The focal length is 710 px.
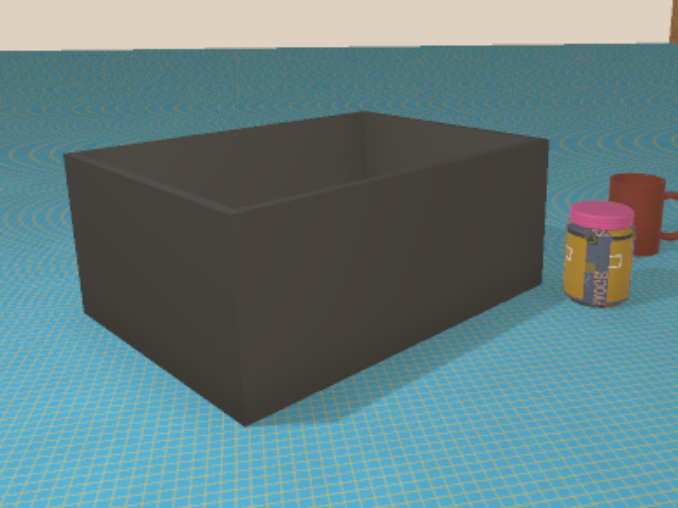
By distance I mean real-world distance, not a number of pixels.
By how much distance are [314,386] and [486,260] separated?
0.761ft

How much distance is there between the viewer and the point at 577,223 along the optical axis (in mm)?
726

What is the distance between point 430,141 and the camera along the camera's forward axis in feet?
2.87

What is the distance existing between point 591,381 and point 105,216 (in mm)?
460

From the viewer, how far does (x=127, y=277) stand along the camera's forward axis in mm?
677

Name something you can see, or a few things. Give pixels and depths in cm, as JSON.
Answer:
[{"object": "jar", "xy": [598, 253], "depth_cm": 71.5}, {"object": "mug", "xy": [649, 209], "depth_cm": 85.7}]

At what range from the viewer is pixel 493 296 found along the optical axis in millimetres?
749

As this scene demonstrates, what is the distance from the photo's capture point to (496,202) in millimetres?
714

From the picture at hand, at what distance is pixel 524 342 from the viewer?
67.6cm

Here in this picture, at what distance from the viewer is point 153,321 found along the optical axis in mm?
655

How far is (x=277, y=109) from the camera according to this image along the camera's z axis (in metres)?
2.16

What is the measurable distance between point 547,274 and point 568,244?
10.0cm

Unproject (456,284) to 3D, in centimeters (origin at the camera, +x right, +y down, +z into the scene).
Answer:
(11.7, 3.0, 70.2)

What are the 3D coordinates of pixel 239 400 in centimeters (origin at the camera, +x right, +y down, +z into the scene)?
(-7.5, 11.1, 56.5)
